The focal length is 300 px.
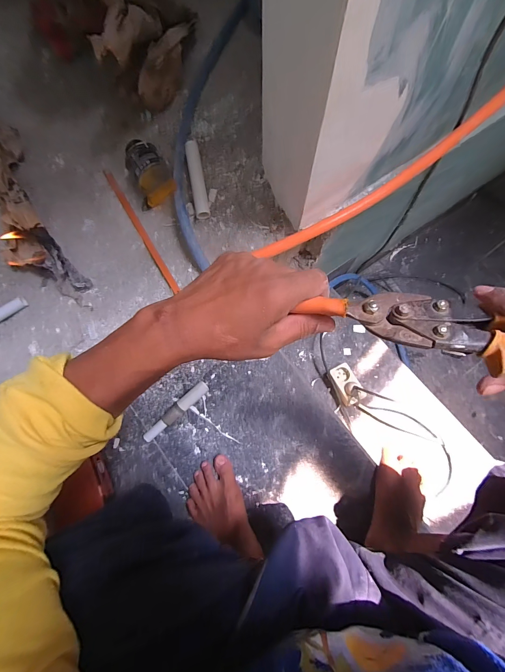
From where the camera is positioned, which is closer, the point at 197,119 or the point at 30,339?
the point at 30,339

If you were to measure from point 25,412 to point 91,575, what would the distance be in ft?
0.440

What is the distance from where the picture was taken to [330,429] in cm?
61.6

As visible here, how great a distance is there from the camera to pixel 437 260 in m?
1.103

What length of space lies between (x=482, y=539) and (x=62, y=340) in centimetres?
62.5

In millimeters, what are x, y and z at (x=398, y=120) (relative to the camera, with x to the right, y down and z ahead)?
(203, -300, 416)

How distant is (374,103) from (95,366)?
0.421 metres

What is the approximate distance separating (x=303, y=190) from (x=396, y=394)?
63.4 centimetres

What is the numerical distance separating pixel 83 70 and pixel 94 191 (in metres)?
0.302

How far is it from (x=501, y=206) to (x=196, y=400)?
4.328 feet

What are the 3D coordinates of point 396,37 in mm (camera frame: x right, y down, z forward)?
(139, -290, 289)

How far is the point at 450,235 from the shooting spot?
3.632 ft

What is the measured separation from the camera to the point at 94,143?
0.598 meters

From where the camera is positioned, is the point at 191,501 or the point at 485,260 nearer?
the point at 191,501

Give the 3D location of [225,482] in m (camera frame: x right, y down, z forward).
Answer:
(-0.053, 0.282, 0.574)

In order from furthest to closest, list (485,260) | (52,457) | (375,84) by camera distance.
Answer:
(485,260)
(375,84)
(52,457)

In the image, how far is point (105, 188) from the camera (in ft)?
1.911

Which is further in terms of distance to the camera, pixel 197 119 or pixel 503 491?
pixel 197 119

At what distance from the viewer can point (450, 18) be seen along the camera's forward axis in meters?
0.309

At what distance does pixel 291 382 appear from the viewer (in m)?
0.644

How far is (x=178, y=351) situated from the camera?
22.3 centimetres

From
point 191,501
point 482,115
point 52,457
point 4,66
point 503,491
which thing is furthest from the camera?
point 4,66

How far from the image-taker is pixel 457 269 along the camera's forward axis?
3.609 ft
